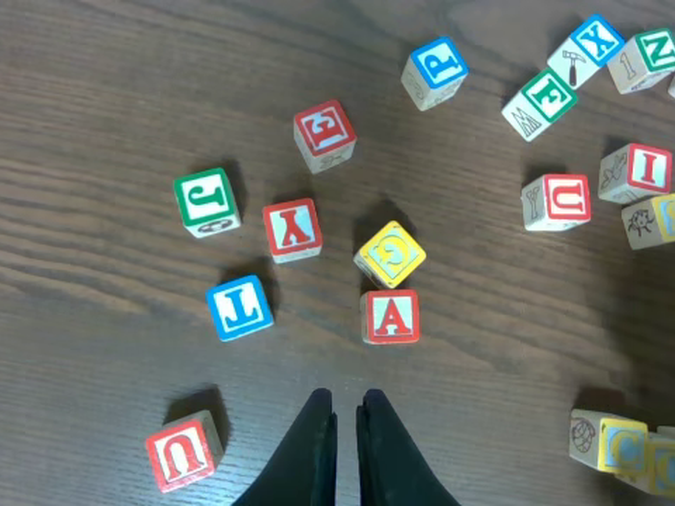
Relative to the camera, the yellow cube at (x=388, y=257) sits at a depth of 0.268 meters.
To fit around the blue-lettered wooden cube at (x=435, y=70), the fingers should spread 0.041 meters.
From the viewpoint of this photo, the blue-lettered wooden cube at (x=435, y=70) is 0.292 meters away.
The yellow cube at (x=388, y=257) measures 0.033 meters across.
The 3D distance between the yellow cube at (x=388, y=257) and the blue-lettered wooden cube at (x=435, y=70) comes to 0.126 meters.
